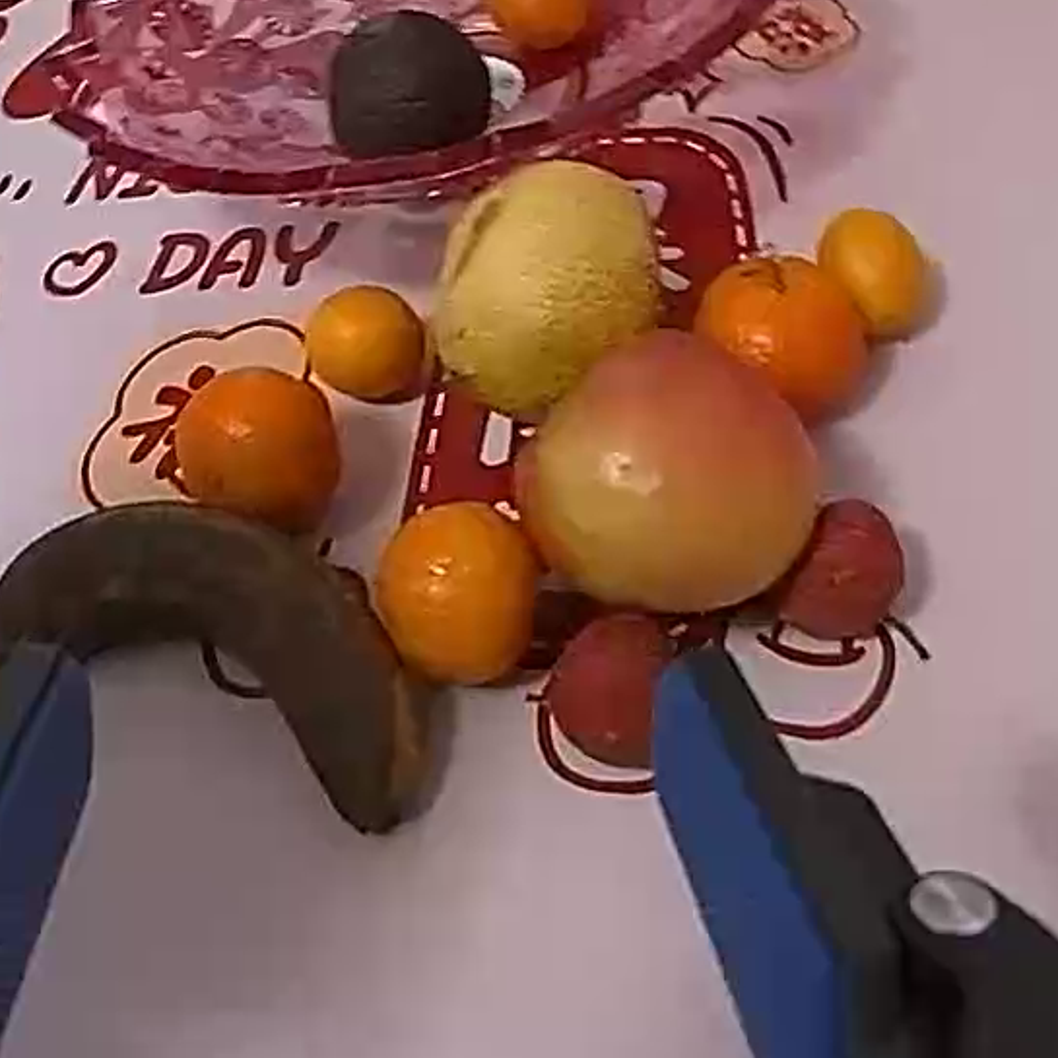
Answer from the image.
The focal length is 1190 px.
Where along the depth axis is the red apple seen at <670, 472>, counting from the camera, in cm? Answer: ~23.2 centimetres.
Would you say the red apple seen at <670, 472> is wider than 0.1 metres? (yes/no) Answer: No.
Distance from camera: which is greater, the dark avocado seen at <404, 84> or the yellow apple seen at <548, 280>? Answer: The dark avocado.
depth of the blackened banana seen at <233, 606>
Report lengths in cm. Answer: ~27.7 centimetres.
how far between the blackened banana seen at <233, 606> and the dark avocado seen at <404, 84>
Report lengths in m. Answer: ~0.187 metres.
